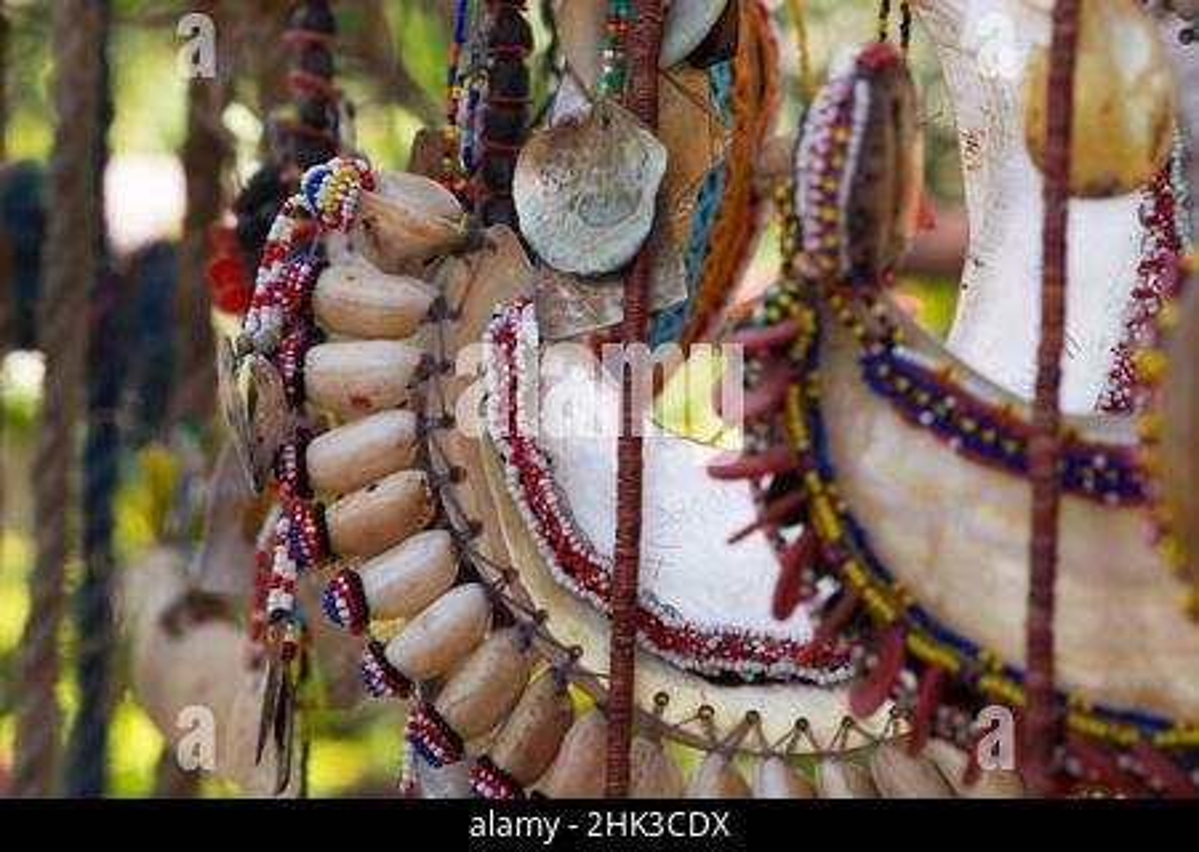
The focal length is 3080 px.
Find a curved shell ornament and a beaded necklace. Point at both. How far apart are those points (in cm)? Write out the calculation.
Curved shell ornament: at (590, 190), depth ≈ 74.0 cm
Beaded necklace: at (579, 549), depth ≈ 76.6 cm
Offset in the image plane ≈ 8.8 cm
Depth offset = 76.6 − 74.0 = 2.6 cm
Straight-line distance = √(offset in the image plane² + depth offset²) = √(8.8² + 2.6²) = 9.2 cm
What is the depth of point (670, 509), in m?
0.78
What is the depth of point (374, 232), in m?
0.78
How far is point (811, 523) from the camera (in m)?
0.66
